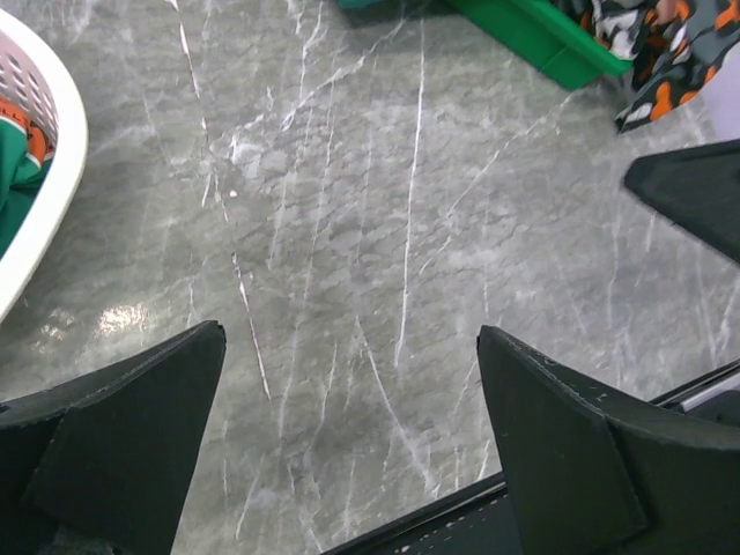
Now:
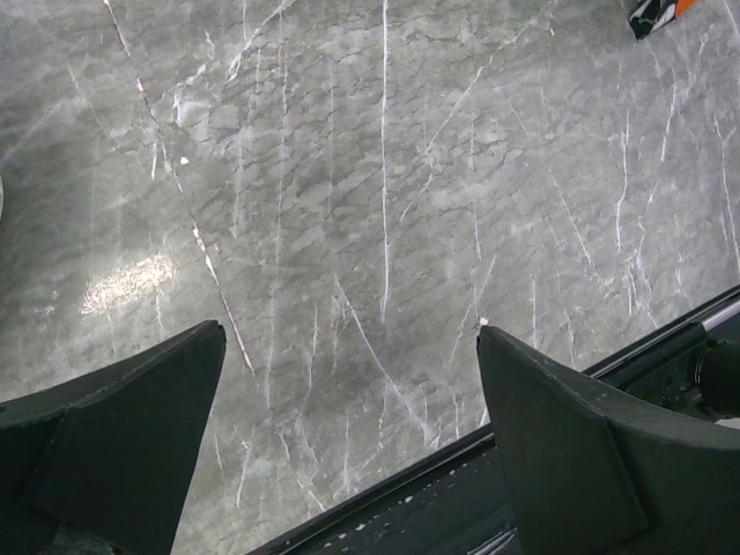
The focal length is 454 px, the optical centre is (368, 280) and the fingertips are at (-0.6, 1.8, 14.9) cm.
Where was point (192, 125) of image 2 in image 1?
[245, 164]
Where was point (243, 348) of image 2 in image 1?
[263, 375]
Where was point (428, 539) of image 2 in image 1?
out of view
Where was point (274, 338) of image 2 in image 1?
[294, 368]
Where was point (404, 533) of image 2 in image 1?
out of view
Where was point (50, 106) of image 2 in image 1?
[121, 130]
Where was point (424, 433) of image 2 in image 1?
[426, 480]
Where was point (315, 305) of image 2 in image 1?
[335, 342]
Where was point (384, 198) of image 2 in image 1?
[407, 251]
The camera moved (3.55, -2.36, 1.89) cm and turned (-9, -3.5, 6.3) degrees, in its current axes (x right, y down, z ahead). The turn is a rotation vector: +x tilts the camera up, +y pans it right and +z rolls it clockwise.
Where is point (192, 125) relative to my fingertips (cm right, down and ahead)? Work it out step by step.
Match in image 1: (245, 164)
Lens distortion: small
Without the rotation = (245, 164) rotated by (9, 3.5, -6.3) degrees = (252, 100)
Parallax in x = 252 - 192 = 60 px
Pixels from centre = 252 - 368 = -116 px
Depth = (focal length * move right - pixels from centre * move ahead) / parallax = (454 * 3.55 - (-116) * 1.89) / 60 = (1611.7 - (-219.24)) / 60 = 1830.94 / 60 = 30.5 cm
Right of the camera = (x - centre x) * depth / focal length = (192 - 368) * 30.5 / 454 = -11.8 cm
Down from the camera = (y - centre y) * depth / focal length = (125 - 280) * 30.5 / 454 = -10.4 cm
From the fingertips = (right, down, depth) - fingertips = (-11.8, -10.4, 30.5) - (-0.6, 1.8, 14.9) = (-11.2, -12.2, 15.6) cm
Would closing now pinch that exact spot? no
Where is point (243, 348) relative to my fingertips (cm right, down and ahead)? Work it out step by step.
Match in image 1: (263, 375)
Lens distortion: small
Without the rotation = (263, 375) rotated by (9, 3.5, -6.3) degrees = (301, 311)
Parallax in x = 301 - 243 = 58 px
Pixels from centre = 301 - 368 = -67 px
Depth = (focal length * move right - pixels from centre * move ahead) / parallax = (454 * 3.55 - (-67) * 1.89) / 58 = (1611.7 - (-126.63)) / 58 = 1738.33 / 58 = 30.0 cm
Right of the camera = (x - centre x) * depth / focal length = (243 - 368) * 30.0 / 454 = -8.3 cm
Down from the camera = (y - centre y) * depth / focal length = (348 - 280) * 30.0 / 454 = 4.5 cm
From the fingertips = (right, down, depth) - fingertips = (-8.3, 4.5, 30.0) - (-0.6, 1.8, 14.9) = (-7.7, 2.7, 15.1) cm
Would closing now pinch that exact spot? no
